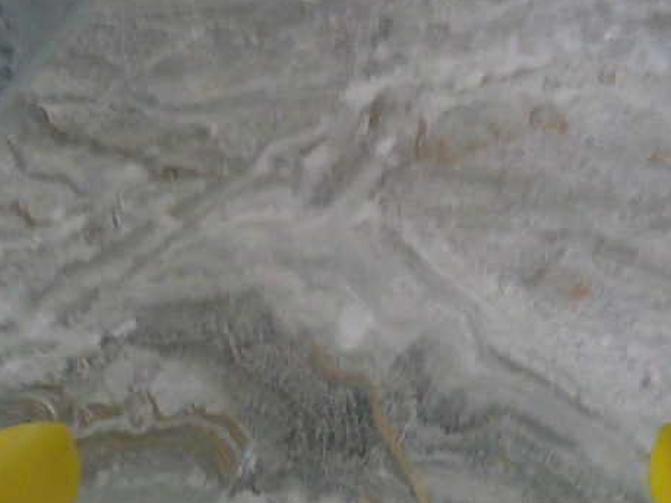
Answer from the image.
estimated depth of the spot at column 317, row 87 = 24.0 centimetres
depth at the spot at column 281, row 456 = 15.3 centimetres
range to the spot at column 481, row 405 = 15.3 centimetres
distance camera to the spot at column 543, row 285 = 17.1 centimetres
